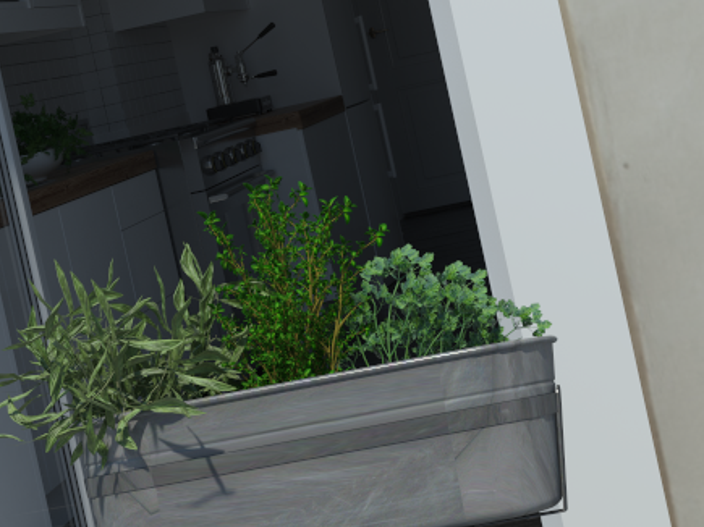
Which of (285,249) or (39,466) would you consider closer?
(285,249)

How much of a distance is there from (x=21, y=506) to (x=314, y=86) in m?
3.84

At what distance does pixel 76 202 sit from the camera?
13.8 ft

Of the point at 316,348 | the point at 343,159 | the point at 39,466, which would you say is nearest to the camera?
the point at 316,348

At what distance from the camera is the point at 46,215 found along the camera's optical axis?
401 centimetres

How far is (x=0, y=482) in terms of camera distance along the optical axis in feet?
30.2

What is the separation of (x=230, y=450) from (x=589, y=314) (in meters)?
1.12

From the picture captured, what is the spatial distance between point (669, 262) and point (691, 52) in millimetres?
336

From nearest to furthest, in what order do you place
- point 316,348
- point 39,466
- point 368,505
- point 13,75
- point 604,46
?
1. point 368,505
2. point 316,348
3. point 604,46
4. point 13,75
5. point 39,466

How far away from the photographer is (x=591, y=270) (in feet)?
7.80

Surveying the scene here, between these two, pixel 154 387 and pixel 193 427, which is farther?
pixel 154 387

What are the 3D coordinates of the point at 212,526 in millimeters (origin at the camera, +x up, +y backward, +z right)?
(-240, -1401, -127)

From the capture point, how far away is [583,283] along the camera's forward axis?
2383mm

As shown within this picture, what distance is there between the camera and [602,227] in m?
2.36

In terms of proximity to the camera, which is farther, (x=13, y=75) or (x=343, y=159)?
(x=343, y=159)

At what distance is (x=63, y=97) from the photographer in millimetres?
5486

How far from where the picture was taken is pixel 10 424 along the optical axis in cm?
887

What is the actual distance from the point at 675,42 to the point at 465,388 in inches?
41.0

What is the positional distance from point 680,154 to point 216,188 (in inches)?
114

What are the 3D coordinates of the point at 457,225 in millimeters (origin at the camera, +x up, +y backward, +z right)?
(205, -7785, 571)

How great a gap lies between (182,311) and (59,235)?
277 cm

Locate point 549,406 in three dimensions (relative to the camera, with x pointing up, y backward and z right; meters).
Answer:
(-0.13, -1.37, 0.19)

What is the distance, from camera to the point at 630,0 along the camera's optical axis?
7.18ft
